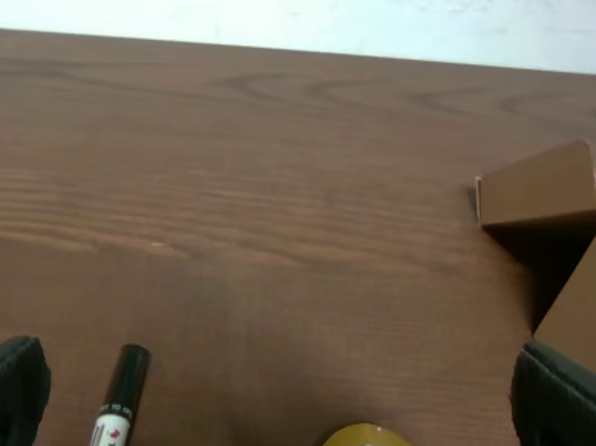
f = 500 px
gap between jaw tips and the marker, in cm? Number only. 16.4
